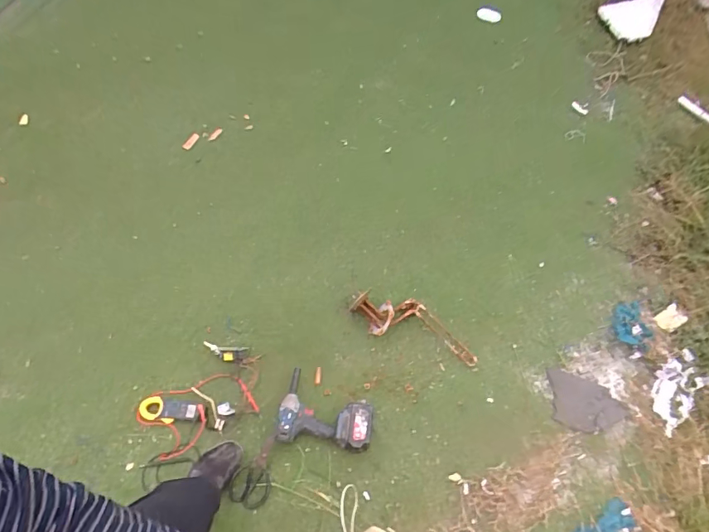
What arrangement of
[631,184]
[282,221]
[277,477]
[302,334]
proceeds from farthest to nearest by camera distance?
1. [631,184]
2. [282,221]
3. [302,334]
4. [277,477]

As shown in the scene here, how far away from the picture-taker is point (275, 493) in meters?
1.223

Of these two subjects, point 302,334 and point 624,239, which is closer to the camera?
point 302,334

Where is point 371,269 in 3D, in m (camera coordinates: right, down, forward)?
(0.058, 0.013, 1.592)

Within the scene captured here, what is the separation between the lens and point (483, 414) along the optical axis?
1358 millimetres

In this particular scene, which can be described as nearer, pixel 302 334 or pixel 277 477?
pixel 277 477

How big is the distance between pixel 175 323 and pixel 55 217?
826mm

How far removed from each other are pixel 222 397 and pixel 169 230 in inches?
28.03

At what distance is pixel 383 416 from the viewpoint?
1345mm

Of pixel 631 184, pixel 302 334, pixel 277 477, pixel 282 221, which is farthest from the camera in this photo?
pixel 631 184

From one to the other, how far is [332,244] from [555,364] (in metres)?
0.841

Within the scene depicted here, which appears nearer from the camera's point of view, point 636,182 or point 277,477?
point 277,477

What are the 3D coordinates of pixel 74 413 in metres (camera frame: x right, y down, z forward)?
(-0.811, 0.427, 1.318)

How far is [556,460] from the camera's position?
51.99 inches

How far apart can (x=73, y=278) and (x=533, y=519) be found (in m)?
1.743

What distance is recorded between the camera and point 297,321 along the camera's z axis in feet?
4.893

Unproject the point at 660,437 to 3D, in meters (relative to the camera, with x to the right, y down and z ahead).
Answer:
(0.914, 0.511, 1.378)

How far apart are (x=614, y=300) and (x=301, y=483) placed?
47.03 inches

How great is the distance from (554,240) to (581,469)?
0.764m

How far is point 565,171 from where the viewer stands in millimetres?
1866

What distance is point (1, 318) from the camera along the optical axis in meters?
1.576

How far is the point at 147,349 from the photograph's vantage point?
1.469 meters

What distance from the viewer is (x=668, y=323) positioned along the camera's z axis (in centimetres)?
155.2
